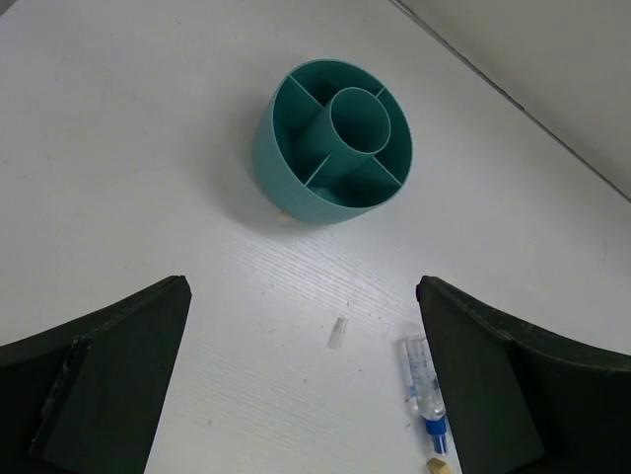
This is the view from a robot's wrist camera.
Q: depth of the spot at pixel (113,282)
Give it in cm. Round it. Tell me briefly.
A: Measured from the camera, the spot at pixel (113,282) is 34 centimetres away.
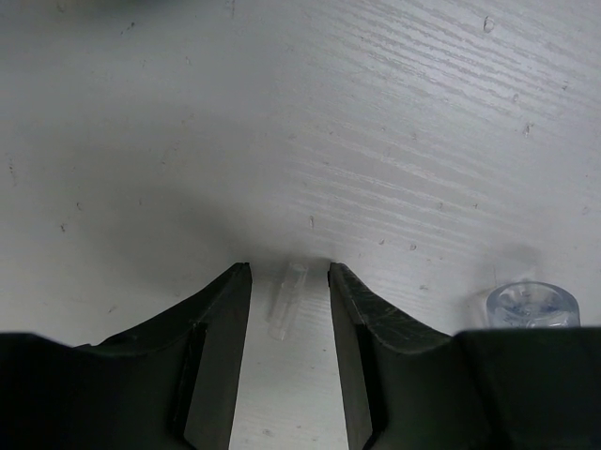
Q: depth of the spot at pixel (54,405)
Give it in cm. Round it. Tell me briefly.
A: Measured from the camera, the spot at pixel (54,405) is 4 centimetres away.
